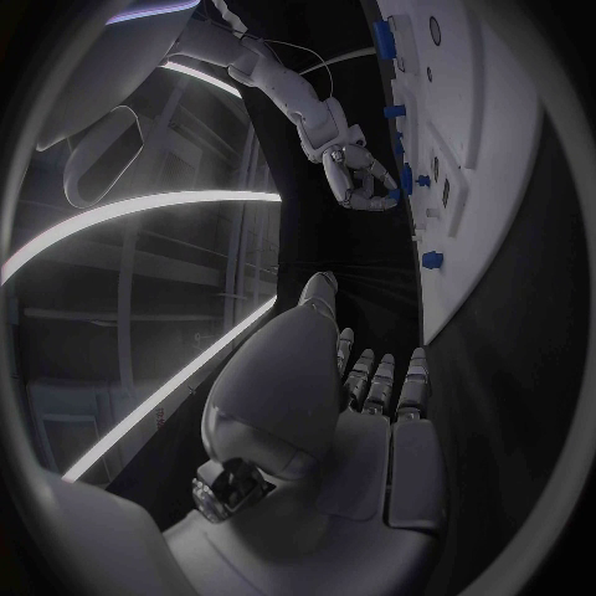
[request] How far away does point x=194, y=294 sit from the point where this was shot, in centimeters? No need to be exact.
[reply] 201 cm
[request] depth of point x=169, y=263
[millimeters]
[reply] 1578 mm
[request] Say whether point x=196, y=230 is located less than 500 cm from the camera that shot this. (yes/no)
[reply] yes
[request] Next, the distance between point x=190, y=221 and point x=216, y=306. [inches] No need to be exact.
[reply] 41 in
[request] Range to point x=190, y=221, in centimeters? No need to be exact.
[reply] 196 cm
